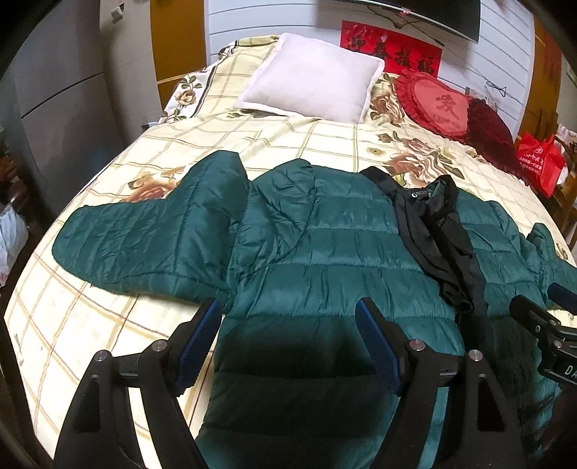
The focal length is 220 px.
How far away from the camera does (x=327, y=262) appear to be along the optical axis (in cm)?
19.9

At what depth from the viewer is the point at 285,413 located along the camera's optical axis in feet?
0.372

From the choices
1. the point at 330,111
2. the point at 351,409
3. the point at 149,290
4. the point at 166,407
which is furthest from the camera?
the point at 330,111

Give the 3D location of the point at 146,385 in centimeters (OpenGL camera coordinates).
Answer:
(-4.5, -4.6, -4.8)

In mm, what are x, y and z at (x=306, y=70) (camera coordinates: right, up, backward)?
(54, 523, -528)

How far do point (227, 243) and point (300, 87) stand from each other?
1.940 ft

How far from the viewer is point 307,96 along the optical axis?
548 millimetres

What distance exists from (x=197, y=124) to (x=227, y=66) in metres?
0.333

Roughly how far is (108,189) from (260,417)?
0.473 meters

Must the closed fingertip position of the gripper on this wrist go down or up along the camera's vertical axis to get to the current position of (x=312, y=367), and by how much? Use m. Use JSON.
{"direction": "down", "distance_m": 0.052}

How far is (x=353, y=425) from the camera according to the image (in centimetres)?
10.5

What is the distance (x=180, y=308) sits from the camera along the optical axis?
0.191 meters

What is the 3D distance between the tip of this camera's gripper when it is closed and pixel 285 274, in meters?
0.058

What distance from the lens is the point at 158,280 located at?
13.7 centimetres

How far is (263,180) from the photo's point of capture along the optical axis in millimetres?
273

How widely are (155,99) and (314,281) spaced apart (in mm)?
1422

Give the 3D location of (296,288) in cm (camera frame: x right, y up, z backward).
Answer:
(0.6, -3.8, -18.0)

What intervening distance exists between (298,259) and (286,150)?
284mm

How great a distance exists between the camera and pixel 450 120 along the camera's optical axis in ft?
2.187

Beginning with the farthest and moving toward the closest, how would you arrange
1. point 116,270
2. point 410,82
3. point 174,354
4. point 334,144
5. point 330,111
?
1. point 410,82
2. point 330,111
3. point 334,144
4. point 116,270
5. point 174,354

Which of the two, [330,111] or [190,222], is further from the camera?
[330,111]

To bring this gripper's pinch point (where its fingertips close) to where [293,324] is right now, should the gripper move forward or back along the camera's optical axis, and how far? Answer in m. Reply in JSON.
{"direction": "forward", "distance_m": 0.028}

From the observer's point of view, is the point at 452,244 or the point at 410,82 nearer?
the point at 452,244

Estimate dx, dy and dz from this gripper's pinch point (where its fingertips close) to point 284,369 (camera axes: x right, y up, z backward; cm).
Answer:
(-0.3, -5.4, -0.5)

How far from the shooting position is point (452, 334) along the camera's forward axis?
0.144m

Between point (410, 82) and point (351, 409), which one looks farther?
point (410, 82)

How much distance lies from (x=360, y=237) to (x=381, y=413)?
168mm
